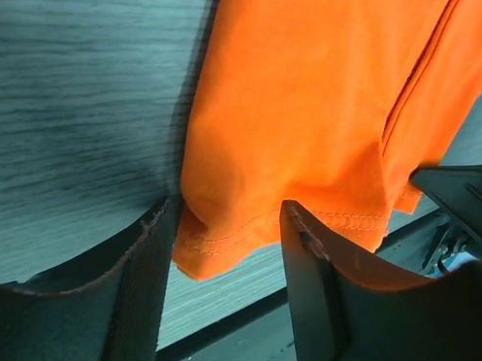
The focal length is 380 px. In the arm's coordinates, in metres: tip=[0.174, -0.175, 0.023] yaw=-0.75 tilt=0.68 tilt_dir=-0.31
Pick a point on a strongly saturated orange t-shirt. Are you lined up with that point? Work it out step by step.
Strongly saturated orange t-shirt: pixel (363, 33)
Spot straight below the gripper: (228, 203)
Error right in the picture ≈ 0.064 m
Error up in the picture ≈ 0.056 m
Picture right, in the arm's axes = (cos(yaw), sin(yaw)) = (cos(-0.75), sin(-0.75)) = (0.732, -0.682)
Picture up, in the arm's axes = (-sin(yaw), cos(yaw)) = (0.682, 0.732)
Move = error right × picture right + error up × picture up = 0.064 × (0.732, -0.682) + 0.056 × (0.682, 0.732) = (0.085, -0.003) m
Target = tip + move = (0.174, -0.175) + (0.085, -0.003) = (0.259, -0.178) m
Distance to move = √(0.085² + (-0.003)²) = 0.085 m
Lined up (within 0.02 m)? 0.085 ≥ 0.02, so no
